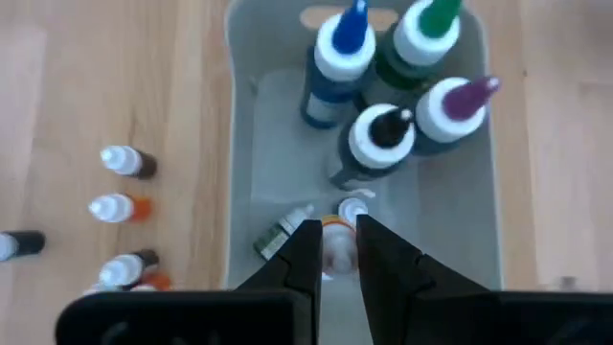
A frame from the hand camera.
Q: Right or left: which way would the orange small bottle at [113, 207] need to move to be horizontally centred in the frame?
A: Right
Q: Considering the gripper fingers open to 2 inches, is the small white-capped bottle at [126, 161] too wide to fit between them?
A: No
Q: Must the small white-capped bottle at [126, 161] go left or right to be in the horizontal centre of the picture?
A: Right
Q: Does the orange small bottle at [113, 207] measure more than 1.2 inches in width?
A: No
